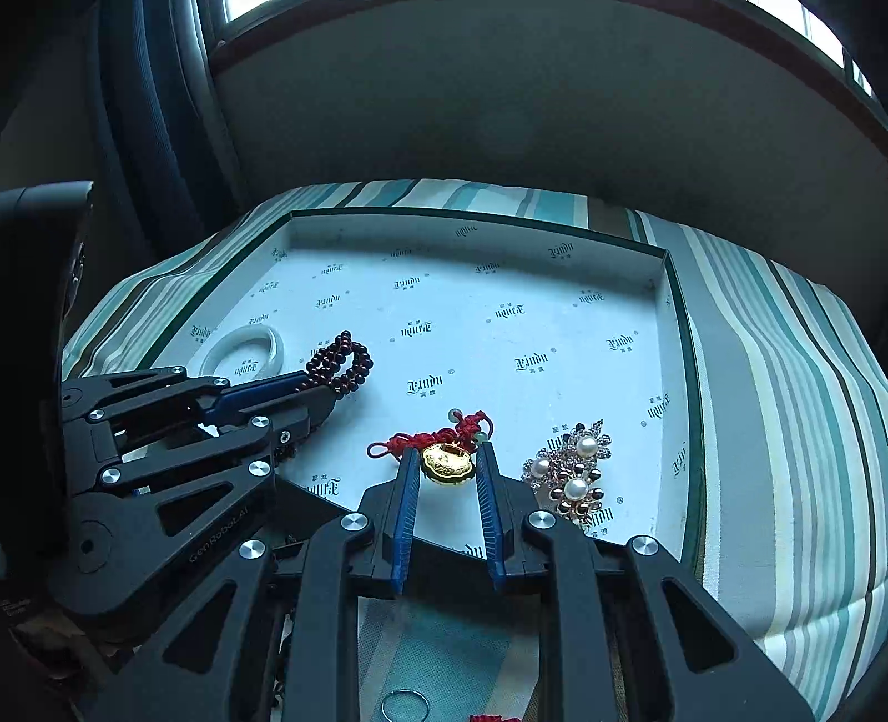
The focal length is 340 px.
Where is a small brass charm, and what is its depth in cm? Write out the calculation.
Location: (448, 465)
Opposite edges: (447, 442), (447, 485)
Size in pixels = 485 - 442 = 43 px
True size ≈ 1.7 cm
Distance from the camera = focal length * true size / size in pixels = 340 * 1.7 / 43 = 13.4 cm
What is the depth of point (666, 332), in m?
0.175
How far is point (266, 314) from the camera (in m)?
0.235
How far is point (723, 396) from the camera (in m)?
0.158
